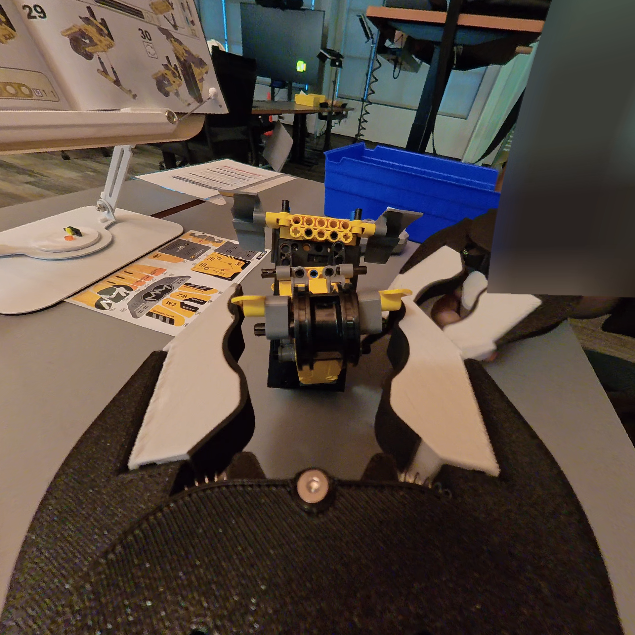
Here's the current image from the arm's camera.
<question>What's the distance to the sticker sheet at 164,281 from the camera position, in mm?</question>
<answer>~295 millimeters</answer>
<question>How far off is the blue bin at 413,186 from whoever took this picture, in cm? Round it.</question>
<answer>~40 centimeters</answer>
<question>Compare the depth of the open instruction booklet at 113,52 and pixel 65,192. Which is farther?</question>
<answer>pixel 65,192</answer>
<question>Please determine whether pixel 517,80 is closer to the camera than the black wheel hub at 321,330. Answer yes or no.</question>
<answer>no</answer>
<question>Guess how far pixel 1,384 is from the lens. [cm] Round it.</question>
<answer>~18 centimeters</answer>
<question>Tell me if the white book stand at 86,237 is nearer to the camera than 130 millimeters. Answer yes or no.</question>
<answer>no</answer>
